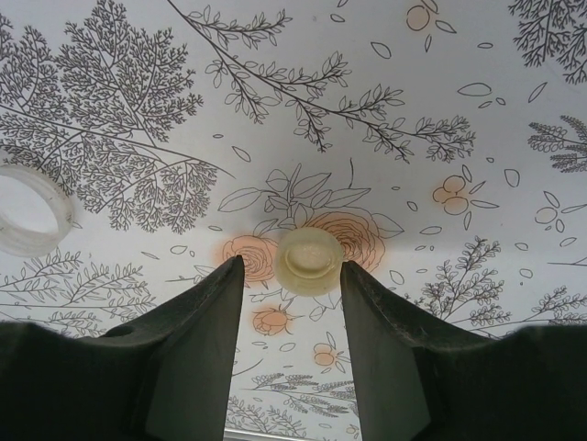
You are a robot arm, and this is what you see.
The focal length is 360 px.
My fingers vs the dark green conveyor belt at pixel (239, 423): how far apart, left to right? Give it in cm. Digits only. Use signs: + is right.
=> Not in view
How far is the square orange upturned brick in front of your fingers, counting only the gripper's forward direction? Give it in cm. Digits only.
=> Not visible
At which pixel can you see the small pale cream cap, and how far away, in cm?
=> (310, 259), 15.5 cm
In the left-right direction, how far is the white cap at pixel (28, 209) from the fingers? Give it in cm. Digits only. Positive means right.
=> -11.7
